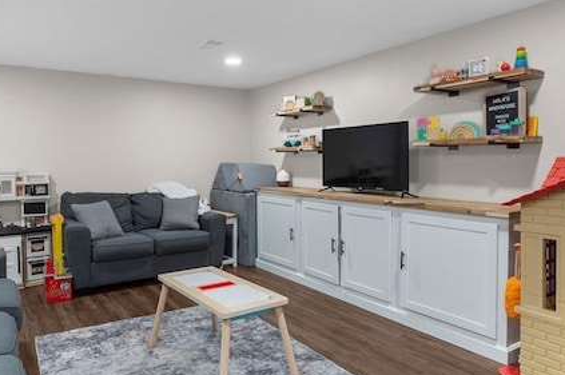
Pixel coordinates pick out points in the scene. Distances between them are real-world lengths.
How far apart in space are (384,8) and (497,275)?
195 cm

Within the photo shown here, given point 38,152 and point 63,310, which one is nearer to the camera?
point 63,310

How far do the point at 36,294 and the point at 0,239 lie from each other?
2.13 ft

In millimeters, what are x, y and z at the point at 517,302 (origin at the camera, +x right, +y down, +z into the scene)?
(1363, 670, 2620)

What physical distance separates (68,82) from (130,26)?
1.98 meters

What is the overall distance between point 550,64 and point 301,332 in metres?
2.54

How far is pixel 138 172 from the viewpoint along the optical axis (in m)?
5.15

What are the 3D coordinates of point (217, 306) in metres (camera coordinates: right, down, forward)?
(-0.37, 0.66, 2.31)

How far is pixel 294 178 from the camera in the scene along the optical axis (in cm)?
529

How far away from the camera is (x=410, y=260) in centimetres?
338

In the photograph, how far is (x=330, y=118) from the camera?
4.72 m

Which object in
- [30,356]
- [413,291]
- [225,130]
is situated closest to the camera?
[30,356]

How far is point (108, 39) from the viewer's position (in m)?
3.44

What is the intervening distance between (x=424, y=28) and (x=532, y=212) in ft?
5.91

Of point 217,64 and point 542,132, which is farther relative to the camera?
point 217,64

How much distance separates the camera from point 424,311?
130 inches

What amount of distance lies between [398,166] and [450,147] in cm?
43

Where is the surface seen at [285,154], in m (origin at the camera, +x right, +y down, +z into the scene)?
(0.01, -0.44, 5.43)

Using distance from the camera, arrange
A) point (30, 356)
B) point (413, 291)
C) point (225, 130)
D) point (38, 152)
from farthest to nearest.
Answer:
1. point (225, 130)
2. point (38, 152)
3. point (413, 291)
4. point (30, 356)

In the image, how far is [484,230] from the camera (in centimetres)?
291

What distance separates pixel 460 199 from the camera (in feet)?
11.6

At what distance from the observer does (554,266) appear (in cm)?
245

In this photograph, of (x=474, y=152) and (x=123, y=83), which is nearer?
(x=474, y=152)
